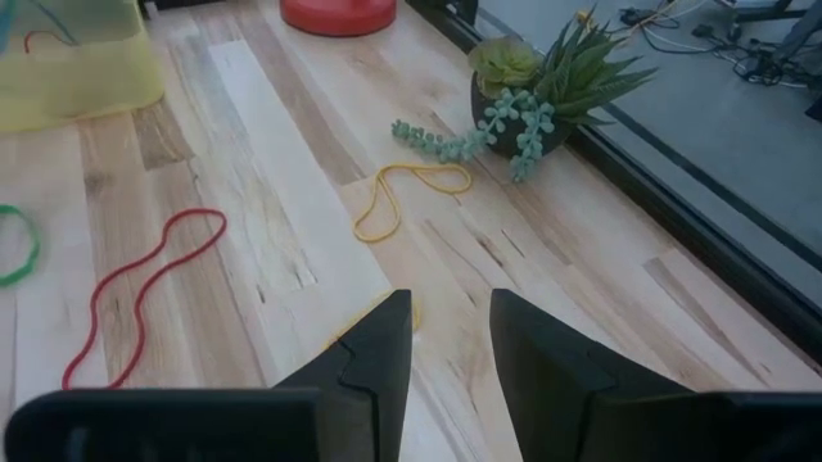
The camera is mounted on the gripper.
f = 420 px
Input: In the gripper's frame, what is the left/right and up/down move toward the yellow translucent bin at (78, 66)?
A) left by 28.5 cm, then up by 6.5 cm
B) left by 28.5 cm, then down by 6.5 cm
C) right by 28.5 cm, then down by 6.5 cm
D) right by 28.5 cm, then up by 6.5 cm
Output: A
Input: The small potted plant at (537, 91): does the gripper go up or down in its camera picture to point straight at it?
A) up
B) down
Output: A
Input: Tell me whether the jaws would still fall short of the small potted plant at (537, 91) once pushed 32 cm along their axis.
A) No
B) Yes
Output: A
